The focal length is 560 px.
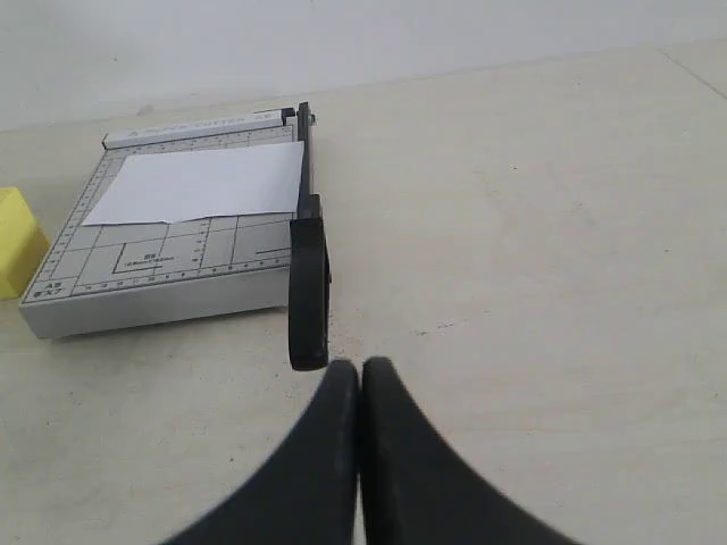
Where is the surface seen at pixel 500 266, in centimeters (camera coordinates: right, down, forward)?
(9.6, 1.2, 38.8)

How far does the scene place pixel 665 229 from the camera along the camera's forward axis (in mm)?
397

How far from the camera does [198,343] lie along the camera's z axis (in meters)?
0.367

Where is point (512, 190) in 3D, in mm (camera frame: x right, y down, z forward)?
(123, -48, 457)

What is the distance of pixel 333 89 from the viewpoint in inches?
25.74

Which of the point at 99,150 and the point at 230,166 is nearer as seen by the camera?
the point at 230,166

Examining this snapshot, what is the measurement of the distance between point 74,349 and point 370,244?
0.216m

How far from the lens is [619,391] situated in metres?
0.302

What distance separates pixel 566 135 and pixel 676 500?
0.339 metres

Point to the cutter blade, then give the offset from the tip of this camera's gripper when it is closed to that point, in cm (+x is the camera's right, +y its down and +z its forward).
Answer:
(308, 284), offset (-2.7, -1.4, 16.8)

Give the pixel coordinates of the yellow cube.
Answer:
(15,241)

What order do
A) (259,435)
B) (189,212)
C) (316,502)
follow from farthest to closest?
(189,212) > (259,435) > (316,502)

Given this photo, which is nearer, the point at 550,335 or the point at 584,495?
the point at 584,495

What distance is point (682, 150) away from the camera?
47.3 centimetres

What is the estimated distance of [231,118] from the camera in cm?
51.7

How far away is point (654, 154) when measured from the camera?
47.2cm

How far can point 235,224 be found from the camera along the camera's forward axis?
0.400 metres

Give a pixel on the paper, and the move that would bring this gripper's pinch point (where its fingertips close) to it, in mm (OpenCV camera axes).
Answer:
(199, 184), offset (-129, -84, 327)

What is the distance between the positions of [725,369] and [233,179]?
1.153 ft

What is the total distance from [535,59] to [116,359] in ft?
1.761
